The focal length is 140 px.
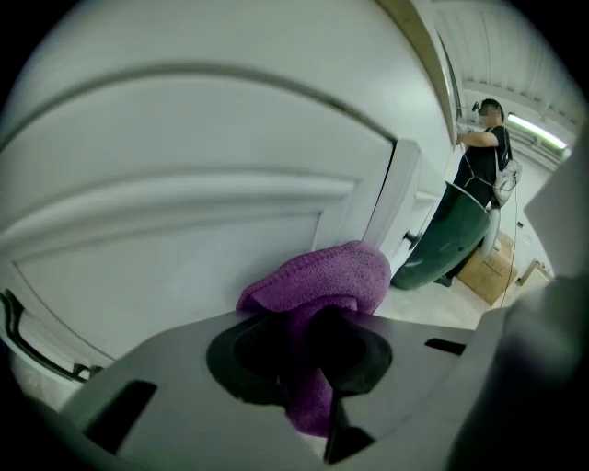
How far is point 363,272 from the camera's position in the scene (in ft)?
0.312

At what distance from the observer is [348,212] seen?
3.14 inches

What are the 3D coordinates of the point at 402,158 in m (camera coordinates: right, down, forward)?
(0.071, -0.050, 0.072)

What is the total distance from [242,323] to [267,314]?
18 millimetres

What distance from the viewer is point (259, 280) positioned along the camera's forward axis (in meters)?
0.091

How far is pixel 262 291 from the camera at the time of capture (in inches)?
3.42

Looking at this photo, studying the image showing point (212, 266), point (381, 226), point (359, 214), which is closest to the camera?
point (212, 266)

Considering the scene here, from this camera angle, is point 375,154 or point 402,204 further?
point 402,204

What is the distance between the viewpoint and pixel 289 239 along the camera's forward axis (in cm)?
7.4

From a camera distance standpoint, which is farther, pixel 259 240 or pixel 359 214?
pixel 359 214

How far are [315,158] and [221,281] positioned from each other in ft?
0.238

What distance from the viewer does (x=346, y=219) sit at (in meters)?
0.082

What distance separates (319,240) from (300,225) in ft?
0.085

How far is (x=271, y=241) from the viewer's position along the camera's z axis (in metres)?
0.067

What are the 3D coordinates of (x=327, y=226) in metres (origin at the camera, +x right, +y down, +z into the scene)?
(0.018, -0.004, 0.077)

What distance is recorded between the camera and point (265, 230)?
6.2 centimetres

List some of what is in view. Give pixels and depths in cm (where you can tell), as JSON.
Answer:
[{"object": "purple cloth", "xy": [322, 281], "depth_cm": 8.7}, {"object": "dark green container", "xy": [450, 240]}, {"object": "white cabinet door", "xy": [183, 230]}, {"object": "cardboard box", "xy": [493, 268]}]

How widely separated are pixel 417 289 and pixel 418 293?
0.135ft
